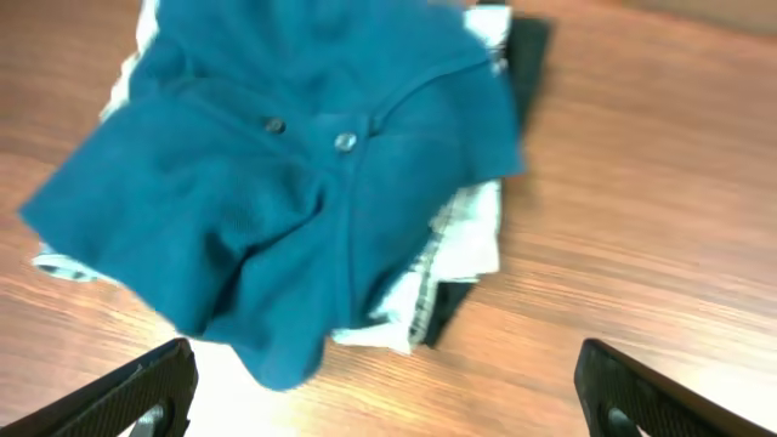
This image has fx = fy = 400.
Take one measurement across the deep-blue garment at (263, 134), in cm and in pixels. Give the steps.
Actual size ≈ 21.1 cm
Edges: (141, 53), (426, 242)
Size in the image = √((426 - 141)² + (242 - 53)²) = 342 px
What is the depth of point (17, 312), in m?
0.307
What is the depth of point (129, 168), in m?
0.208
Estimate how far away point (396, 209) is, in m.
0.202
